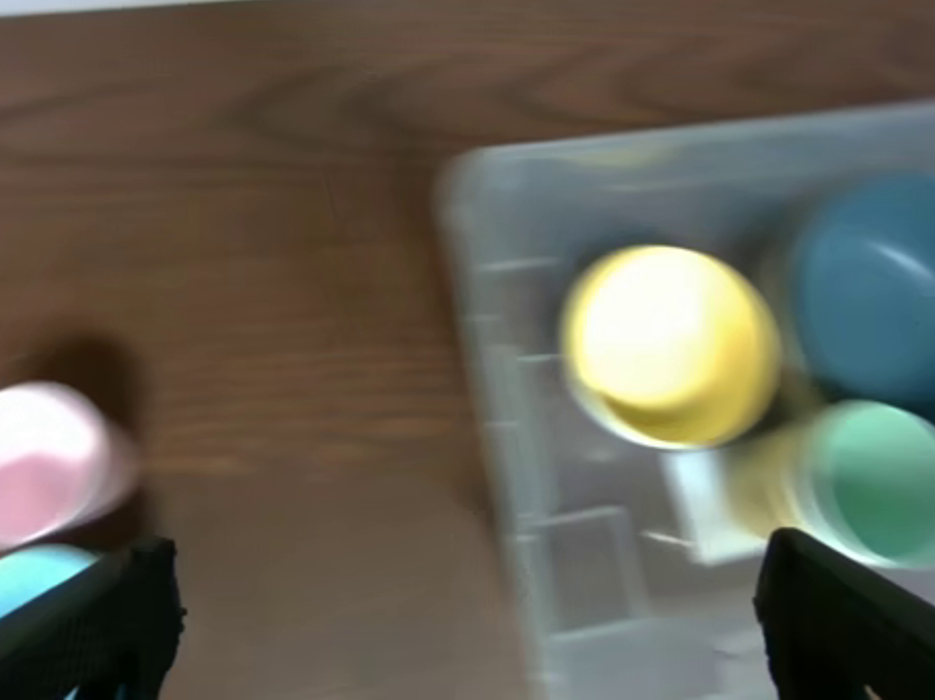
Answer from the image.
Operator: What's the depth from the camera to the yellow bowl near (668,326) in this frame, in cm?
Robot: 43.5 cm
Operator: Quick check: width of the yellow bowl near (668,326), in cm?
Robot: 12.7 cm
